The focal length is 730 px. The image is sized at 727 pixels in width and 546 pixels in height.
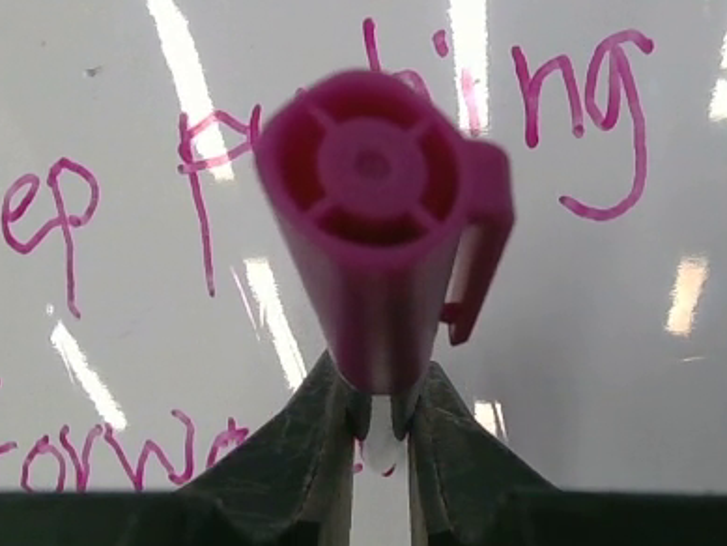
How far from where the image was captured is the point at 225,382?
20.6 cm

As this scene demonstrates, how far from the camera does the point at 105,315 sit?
0.215 metres

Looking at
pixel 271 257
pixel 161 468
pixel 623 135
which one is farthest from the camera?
pixel 161 468

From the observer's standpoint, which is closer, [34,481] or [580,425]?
[580,425]

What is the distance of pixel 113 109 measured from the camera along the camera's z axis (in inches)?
7.95

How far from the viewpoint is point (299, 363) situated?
0.650ft

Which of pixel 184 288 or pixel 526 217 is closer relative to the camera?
pixel 526 217

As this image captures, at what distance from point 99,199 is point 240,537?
183mm

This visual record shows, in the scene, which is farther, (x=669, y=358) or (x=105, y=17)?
(x=105, y=17)

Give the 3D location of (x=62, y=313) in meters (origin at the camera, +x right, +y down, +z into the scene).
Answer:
(-0.089, 0.012, 0.219)

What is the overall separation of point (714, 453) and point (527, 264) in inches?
2.47

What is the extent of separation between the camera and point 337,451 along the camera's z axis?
0.097 m

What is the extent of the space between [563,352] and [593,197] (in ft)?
0.125

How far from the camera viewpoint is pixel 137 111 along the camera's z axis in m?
0.200

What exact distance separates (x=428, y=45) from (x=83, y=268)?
0.383 ft

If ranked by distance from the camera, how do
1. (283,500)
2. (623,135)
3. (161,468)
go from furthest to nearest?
(161,468)
(623,135)
(283,500)

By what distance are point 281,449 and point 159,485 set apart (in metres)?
0.141

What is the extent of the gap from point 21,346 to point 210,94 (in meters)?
0.100

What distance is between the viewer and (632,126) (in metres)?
0.163

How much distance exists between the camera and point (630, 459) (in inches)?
6.89

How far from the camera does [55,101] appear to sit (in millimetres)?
207

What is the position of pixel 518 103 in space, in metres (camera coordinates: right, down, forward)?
(0.036, -0.039, 0.170)

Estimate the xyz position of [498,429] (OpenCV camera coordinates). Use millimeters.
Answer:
(34, 40, 184)
